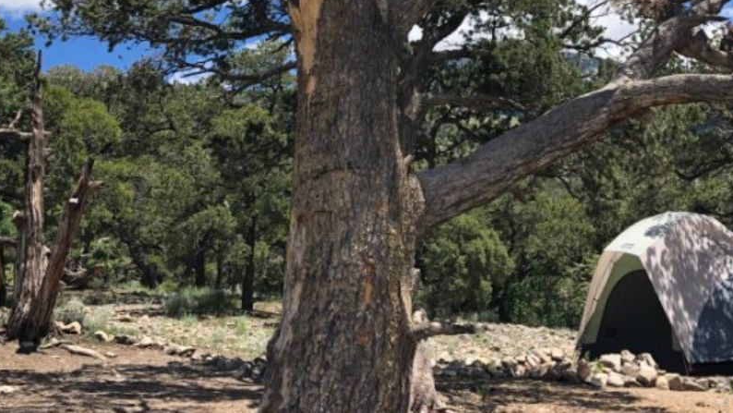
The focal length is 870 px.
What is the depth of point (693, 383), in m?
9.64
